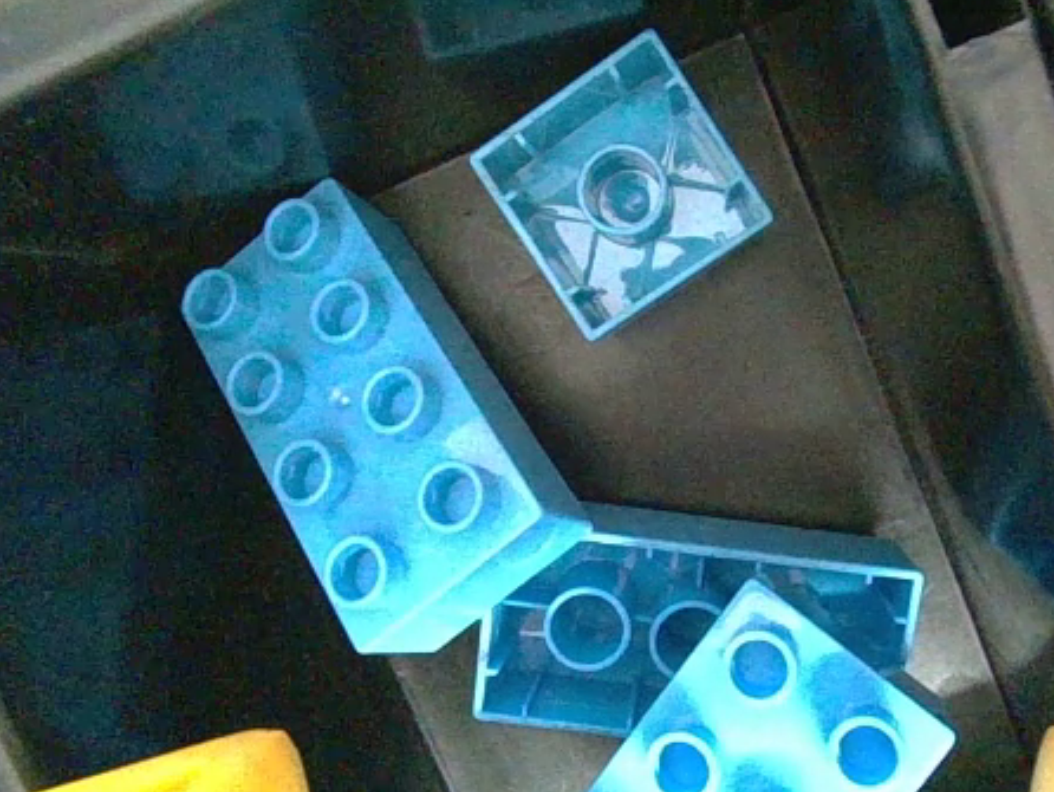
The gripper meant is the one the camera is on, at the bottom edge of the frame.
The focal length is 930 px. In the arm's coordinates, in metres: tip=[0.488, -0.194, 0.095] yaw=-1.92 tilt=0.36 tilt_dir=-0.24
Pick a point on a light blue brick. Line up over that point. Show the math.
Light blue brick: pixel (620, 185)
Spot straight below the gripper: (674, 687)
Error right in the picture ≈ -0.007 m
Error up in the picture ≈ 0.067 m
Picture right, in the arm's axes = (cos(yaw), sin(yaw)) = (cos(-1.92), sin(-1.92)) = (-0.342, -0.940)
Picture up, in the arm's axes = (-sin(yaw), cos(yaw)) = (0.940, -0.342)
Move = error right · picture right + error up · picture up = -0.007 · (-0.342, -0.940) + 0.067 · (0.940, -0.342) = (0.065, -0.016) m
New position = tip + move = (0.488, -0.194) + (0.065, -0.016) = (0.553, -0.210) m
Distance to move = √(0.065² + (-0.016)²) = 0.067 m
Lined up to begin with (within 0.02 m)? 0.067 ≥ 0.02, so no
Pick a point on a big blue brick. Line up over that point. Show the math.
Big blue brick: pixel (584, 646)
Spot straight below the gripper: (674, 687)
Error right in the picture ≈ -0.014 m
Error up in the picture ≈ -0.001 m
Picture right, in the arm's axes = (cos(yaw), sin(yaw)) = (cos(-1.92), sin(-1.92)) = (-0.342, -0.940)
Picture up, in the arm's axes = (-sin(yaw), cos(yaw)) = (0.940, -0.342)
Move = error right · picture right + error up · picture up = -0.014 · (-0.342, -0.940) + (-0.001) · (0.940, -0.342) = (0.004, 0.014) m
New position = tip + move = (0.488, -0.194) + (0.004, 0.014) = (0.492, -0.180) m
Distance to move = √(0.004² + 0.014²) = 0.015 m
Lined up to begin with (within 0.02 m)? 0.015 < 0.02, so yes
